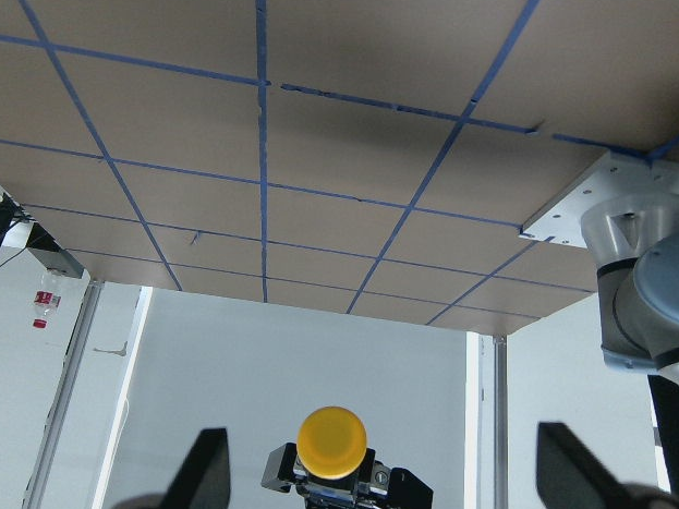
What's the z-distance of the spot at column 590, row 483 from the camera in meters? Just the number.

0.113

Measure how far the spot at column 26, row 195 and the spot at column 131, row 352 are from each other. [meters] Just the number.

1.625

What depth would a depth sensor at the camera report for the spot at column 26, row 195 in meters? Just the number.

0.948

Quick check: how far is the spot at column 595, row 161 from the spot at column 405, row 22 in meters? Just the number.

0.335

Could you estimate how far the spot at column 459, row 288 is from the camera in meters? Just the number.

1.178

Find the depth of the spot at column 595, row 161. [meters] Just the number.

0.654

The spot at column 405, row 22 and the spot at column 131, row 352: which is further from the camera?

spot at column 131, row 352

